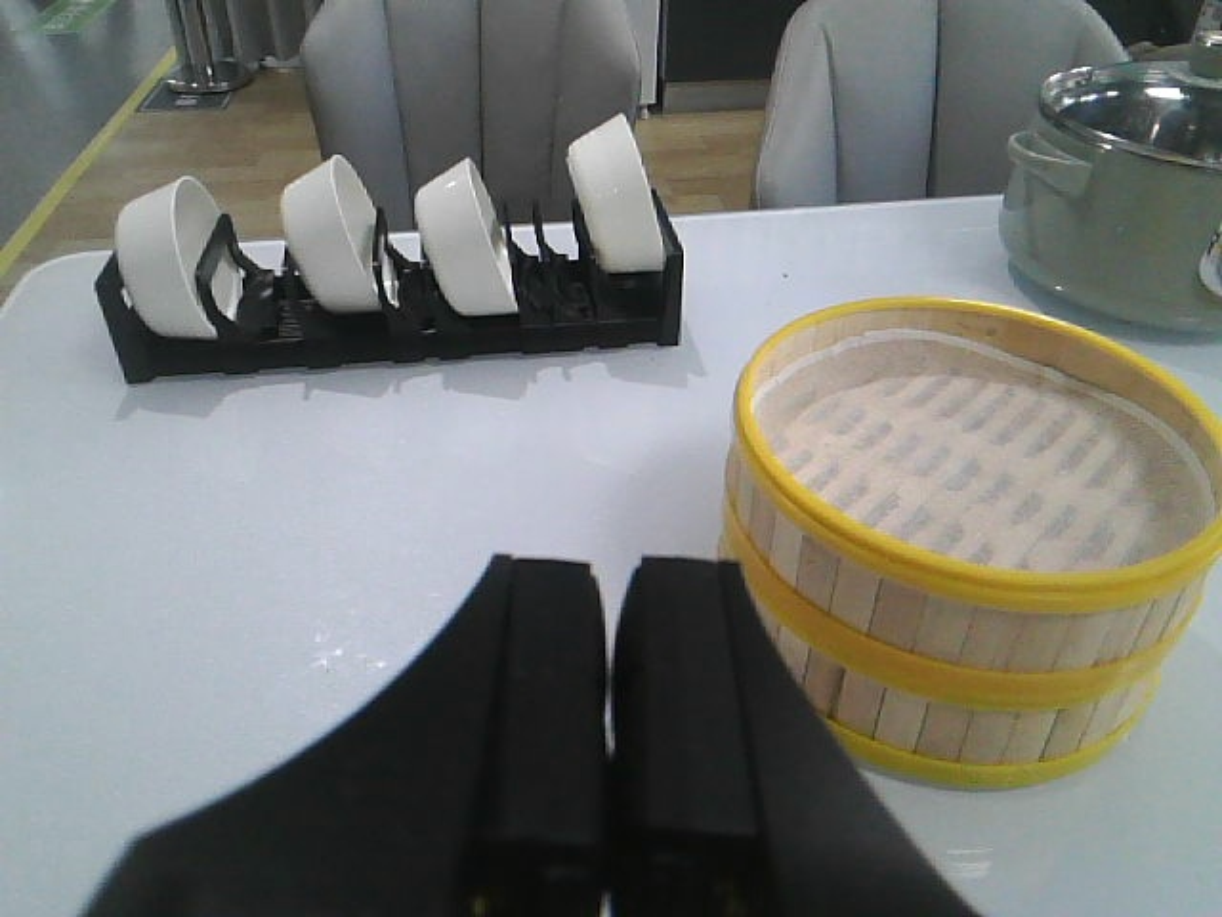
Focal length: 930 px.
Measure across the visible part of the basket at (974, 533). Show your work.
Actual span: about 24.6 cm
Opposite edges: (938, 782), (999, 307)
Apparent span = sqrt((999 - 938)^2 + (782 - 307)^2) = 479 px
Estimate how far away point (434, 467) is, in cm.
59.4
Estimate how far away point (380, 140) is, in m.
1.397
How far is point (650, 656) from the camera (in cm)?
9.4
